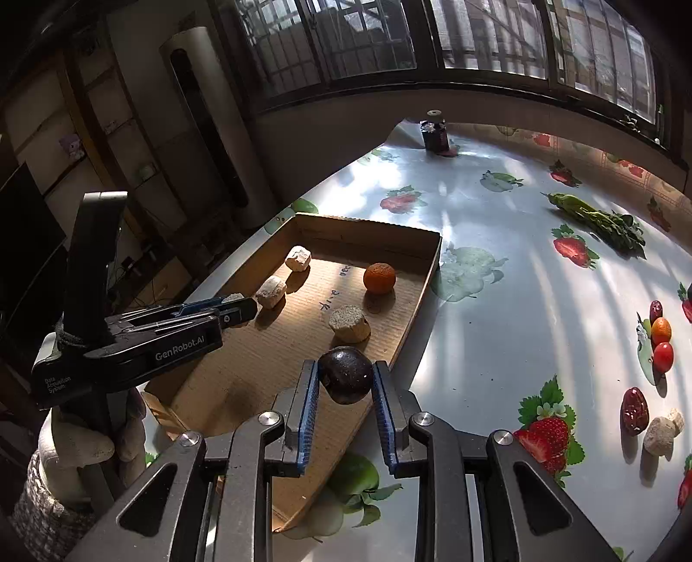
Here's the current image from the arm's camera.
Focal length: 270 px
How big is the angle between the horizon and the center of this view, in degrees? 44 deg.
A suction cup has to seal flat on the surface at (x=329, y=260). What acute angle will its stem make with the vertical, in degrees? 0 deg.
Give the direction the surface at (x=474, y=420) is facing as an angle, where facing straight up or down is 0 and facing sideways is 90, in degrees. 0 deg.
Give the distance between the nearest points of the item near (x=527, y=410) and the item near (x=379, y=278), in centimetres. 15.9 centimetres.
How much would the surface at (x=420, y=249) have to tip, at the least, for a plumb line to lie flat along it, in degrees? 15 deg.
